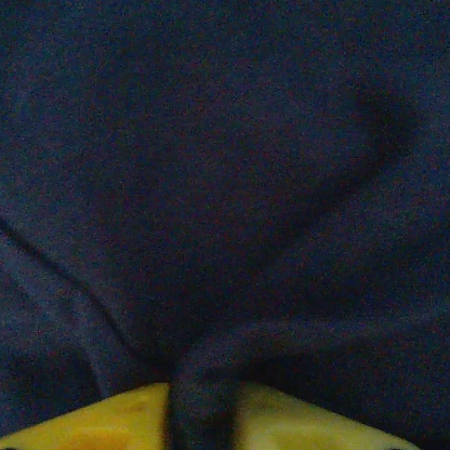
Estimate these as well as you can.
<question>How far left or right of the fingertips is the navy t-shirt near (198, 155)? In millimetres, please.</question>
<answer>1 mm left</answer>
<question>Estimate the distance from the camera to the navy t-shirt near (198, 155). In millimetres, please.</question>
<answer>75 mm</answer>
<question>What is the vertical displacement of the navy t-shirt near (198, 155) from the gripper axis in the end effector's frame? In millimetres, please.</question>
<answer>54 mm up</answer>
